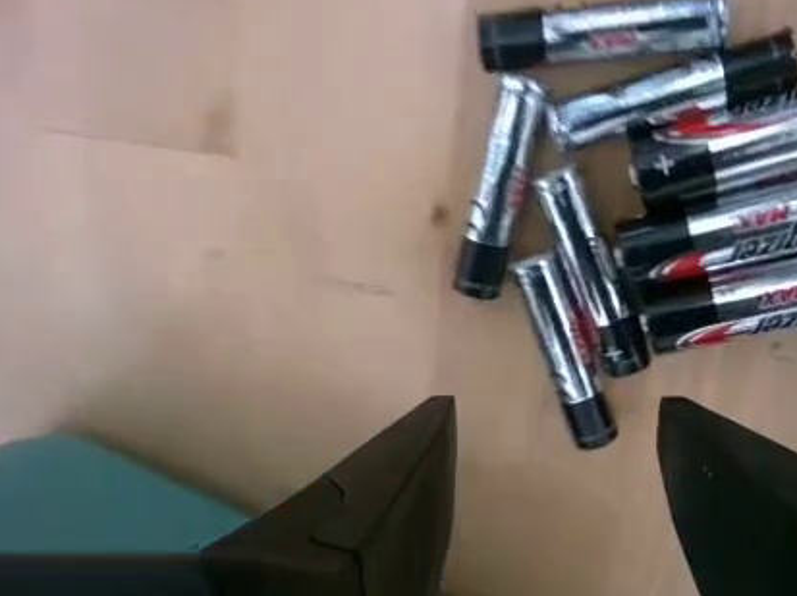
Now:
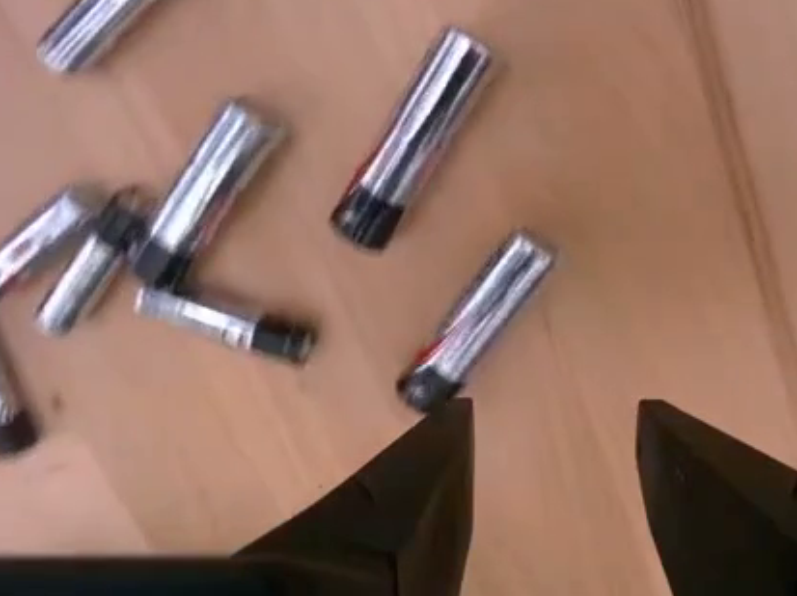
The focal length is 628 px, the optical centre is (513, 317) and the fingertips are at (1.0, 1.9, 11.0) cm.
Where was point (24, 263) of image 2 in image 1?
[608, 54]
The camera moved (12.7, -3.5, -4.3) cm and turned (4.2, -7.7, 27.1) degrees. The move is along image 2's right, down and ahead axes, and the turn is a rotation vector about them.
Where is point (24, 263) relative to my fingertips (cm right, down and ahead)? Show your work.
Same point in image 1: (608, 54)
Lens distortion: small
Without the rotation = (608, 54) rotated by (-4.2, 7.7, -27.1) degrees = (570, 68)
Disparity in x = 570 − 24 = 546 px
Pixels from centre = 570 − 513 = 57 px
Depth = (focal length × move right − pixels from centre × move ahead) / disparity = (628 × 12.7 − 57 × (-4.3)) / 546 = (7975.6 − (-245.1)) / 546 = 8220.7 / 546 = 15.1 cm
Right of the camera = (x − centre x) × depth / focal length = (24 − 513) × 15.1 / 628 = -11.8 cm
Down from the camera = (y − centre y) × depth / focal length = (263 − 317) × 15.1 / 628 = -1.3 cm
Offset = (right, down, depth) − fingertips = (-11.8, -1.3, 15.1) − (1.0, 1.9, 11.0) = (-12.8, -3.2, 4.1) cm
If I closed now, would that point be between the fingertips? no
